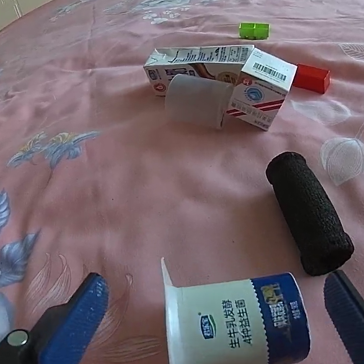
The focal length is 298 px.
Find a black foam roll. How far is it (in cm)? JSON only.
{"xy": [309, 214], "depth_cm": 17.5}
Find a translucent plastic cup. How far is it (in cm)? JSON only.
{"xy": [198, 100], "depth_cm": 27.3}
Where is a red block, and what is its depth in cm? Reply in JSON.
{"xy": [312, 78], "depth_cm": 29.4}
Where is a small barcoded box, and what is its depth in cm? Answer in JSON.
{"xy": [261, 95], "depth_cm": 24.2}
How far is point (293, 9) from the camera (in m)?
0.476
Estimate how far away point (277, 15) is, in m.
0.459
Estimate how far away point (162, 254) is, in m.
0.201
